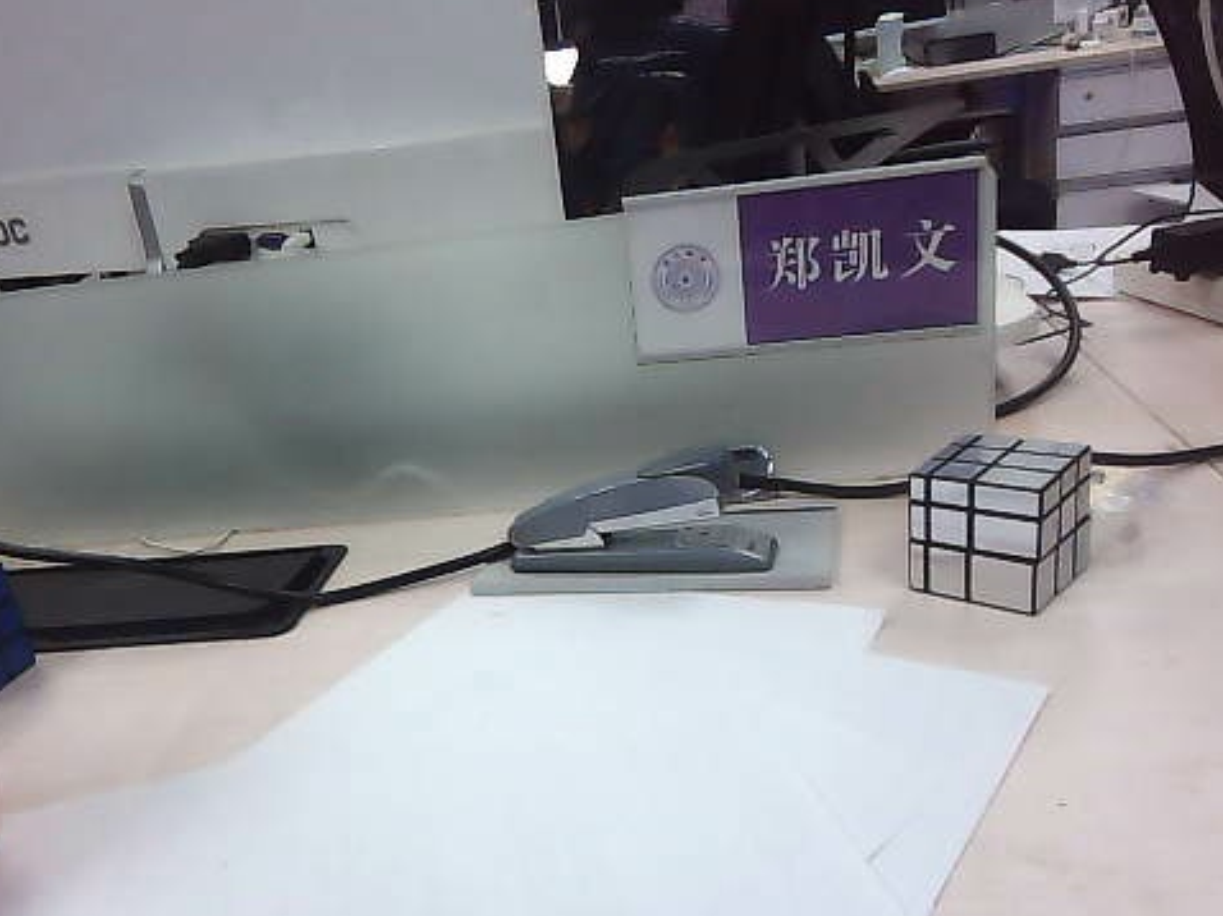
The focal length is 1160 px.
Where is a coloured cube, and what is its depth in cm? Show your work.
Pixel: (1001, 502)
Opposite edges: (911, 521), (1087, 526)
Span in pixels = sqrt((1087 - 911)^2 + (526 - 521)^2) = 176 px
Physical span ≈ 7.6 cm
Depth = focal length * physical span / span in pixels = 1160 * 7.6 / 176 = 50.1 cm
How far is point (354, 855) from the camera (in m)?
0.412
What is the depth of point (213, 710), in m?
0.528
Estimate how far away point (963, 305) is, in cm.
61.5
